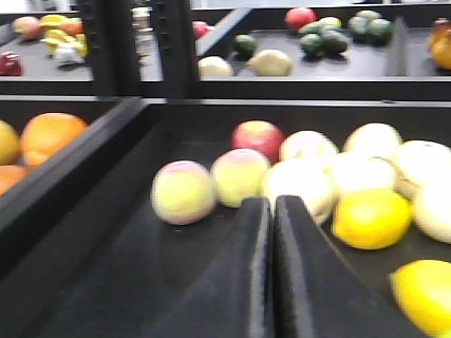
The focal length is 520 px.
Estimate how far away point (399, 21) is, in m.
1.441
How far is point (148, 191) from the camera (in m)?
0.734
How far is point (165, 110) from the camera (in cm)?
87.1
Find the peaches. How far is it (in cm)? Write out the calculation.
Position in the image: (184, 190)
Edge pixels: (151, 192), (215, 192)
Apparent span = 215 − 151 = 64 px
Actual span ≈ 7.8 cm
Depth = focal length × actual span ÷ apparent span = 520 × 7.8 ÷ 64 = 63.4 cm
